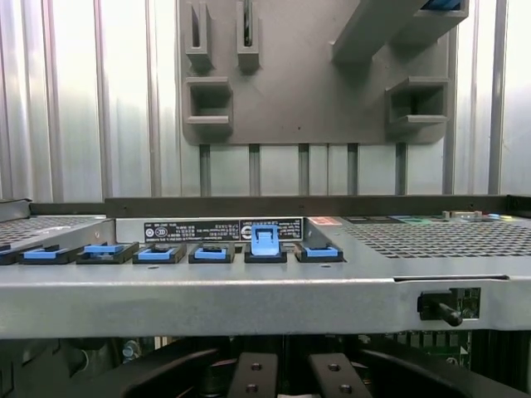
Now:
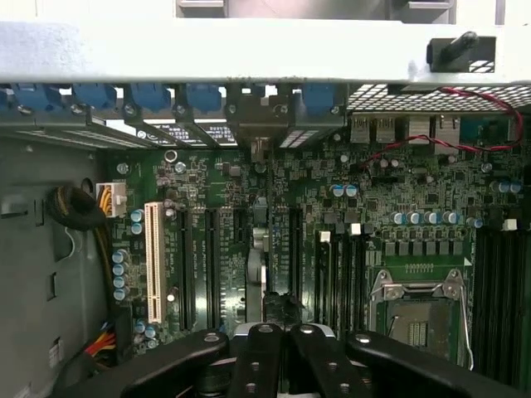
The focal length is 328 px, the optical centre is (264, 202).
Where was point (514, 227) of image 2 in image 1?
hidden
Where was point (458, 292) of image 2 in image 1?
hidden
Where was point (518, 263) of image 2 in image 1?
[514, 353]
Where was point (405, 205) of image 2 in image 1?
hidden
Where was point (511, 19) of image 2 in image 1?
[506, 113]
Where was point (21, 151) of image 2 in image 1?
hidden
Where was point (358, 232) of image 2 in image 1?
hidden
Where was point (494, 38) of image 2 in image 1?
[478, 288]
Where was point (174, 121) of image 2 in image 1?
hidden
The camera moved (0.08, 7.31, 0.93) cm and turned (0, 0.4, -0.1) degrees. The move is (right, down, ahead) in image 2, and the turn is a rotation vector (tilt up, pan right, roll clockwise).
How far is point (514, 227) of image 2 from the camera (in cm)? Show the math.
Same point in image 1: hidden, so can't triangulate
Estimated depth ≈ 23.1 cm
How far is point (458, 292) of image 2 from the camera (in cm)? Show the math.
Same point in image 1: hidden, so can't triangulate
Estimated depth ≈ 24.8 cm
